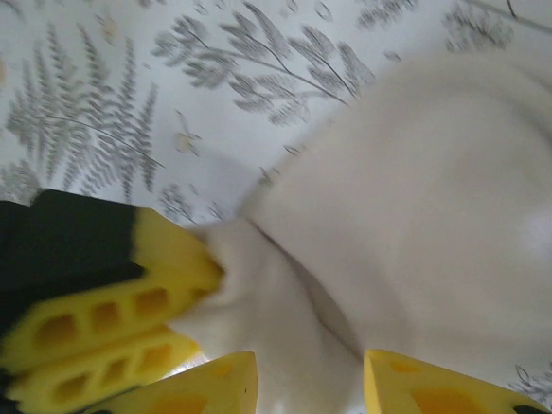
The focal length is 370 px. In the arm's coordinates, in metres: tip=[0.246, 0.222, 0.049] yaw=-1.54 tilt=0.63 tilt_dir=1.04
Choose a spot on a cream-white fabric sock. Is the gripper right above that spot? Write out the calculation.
Cream-white fabric sock: pixel (432, 234)
Going straight down, the gripper lands at: (369, 318)
Offset right in the picture ~ 0.021 m
Offset up in the picture ~ 0.030 m
Picture right, in the arm's axes = (cos(yaw), sin(yaw)) = (cos(-1.54), sin(-1.54)) = (0.031, -1.000)
Picture up, in the arm's axes = (-sin(yaw), cos(yaw)) = (1.000, 0.031)
Move = offset right * picture right + offset up * picture up = 0.021 * (0.031, -1.000) + 0.030 * (1.000, 0.031) = (0.031, -0.020) m
Goal = tip + move = (0.246, 0.222) + (0.031, -0.020) = (0.277, 0.202) m
Distance to move = sqrt(0.031**2 + (-0.020)**2) = 0.037 m
Lined up (within 0.02 m)? 0.037 >= 0.02, so no
